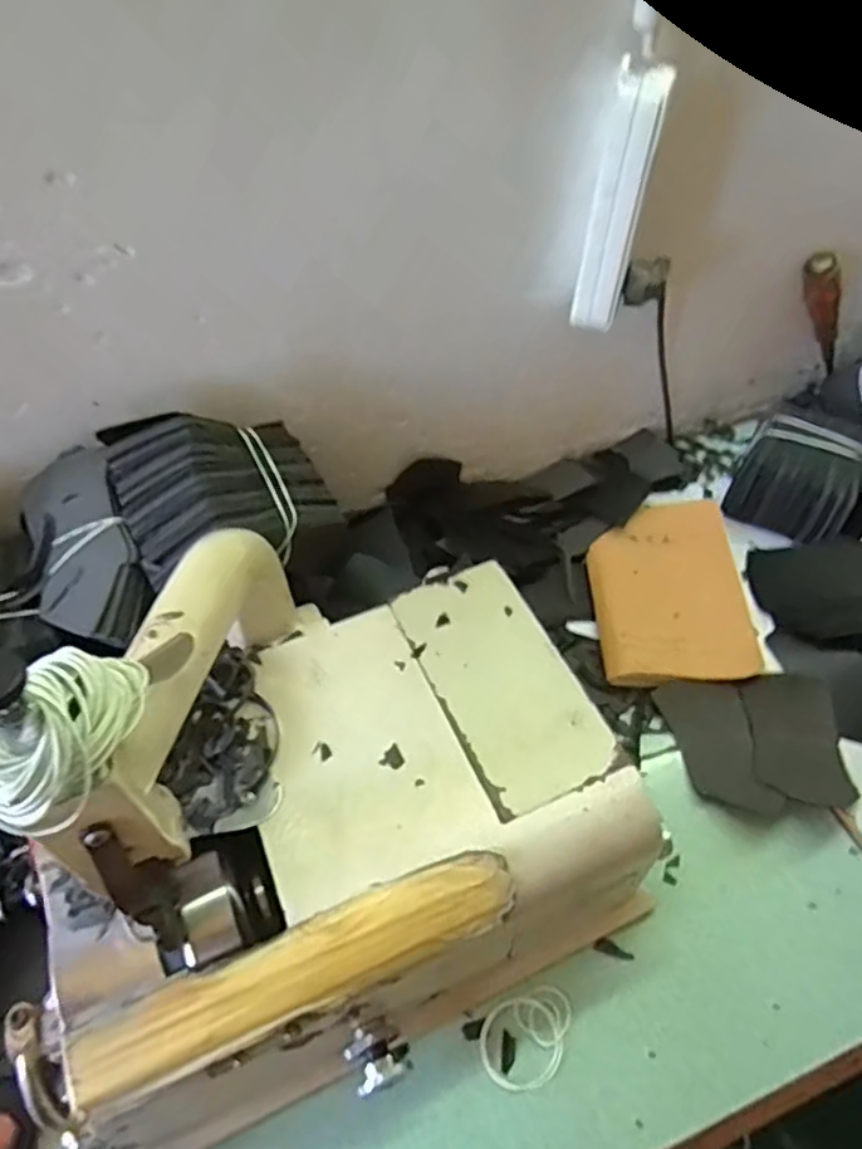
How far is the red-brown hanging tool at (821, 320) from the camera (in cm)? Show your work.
Opposite edges: (821, 251), (826, 375)
Physical size parallel to the image plane ≈ 13.0 cm
Size in the image = √((826 - 821)² + (375 - 251)²) = 124 px
Focal length ≈ 740 px
Distance = focal length × physical size / size in the image = 740 × 13.0 / 124 = 77.6 cm
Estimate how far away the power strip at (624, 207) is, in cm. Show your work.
Opposite edges: (650, 64), (584, 329)
Physical size parallel to the image plane ≈ 19.9 cm
Size in the image = √((650 - 584)² + (329 - 64)²) = 273 px
Distance = focal length × physical size / size in the image = 740 × 19.9 / 273 = 53.9 cm
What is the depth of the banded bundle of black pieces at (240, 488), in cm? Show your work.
Opposite edges: (114, 503), (339, 505)
Physical size parallel to the image plane ≈ 15.8 cm
Size in the image = √((339 - 114)² + (505 - 503)²) = 225 px
Distance = focal length × physical size / size in the image = 740 × 15.8 / 225 = 52.0 cm
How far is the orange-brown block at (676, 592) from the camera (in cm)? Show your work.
Opposite edges: (675, 502), (676, 681)
Physical size parallel to the image plane ≈ 16.6 cm
Size in the image = √((676 - 675)² + (681 - 502)²) = 179 px
Distance = focal length × physical size / size in the image = 740 × 16.6 / 179 = 68.6 cm
